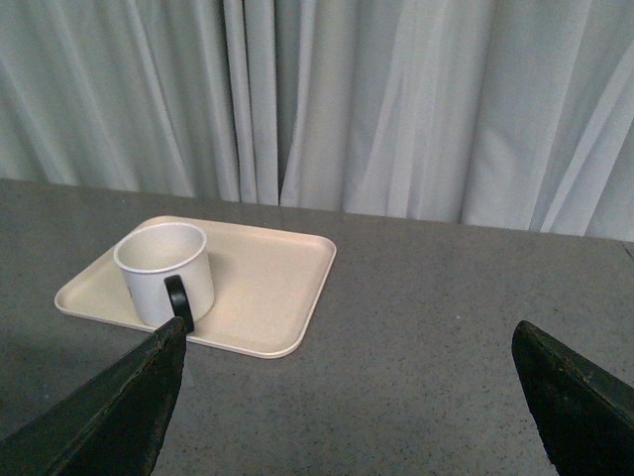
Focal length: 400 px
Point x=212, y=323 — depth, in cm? 43.2
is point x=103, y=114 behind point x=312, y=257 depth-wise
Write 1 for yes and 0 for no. 1
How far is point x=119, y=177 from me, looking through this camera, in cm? 72.5
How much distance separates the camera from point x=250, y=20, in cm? 51.4
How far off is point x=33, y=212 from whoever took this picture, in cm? 66.6
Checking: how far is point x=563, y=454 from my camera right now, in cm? 8.1
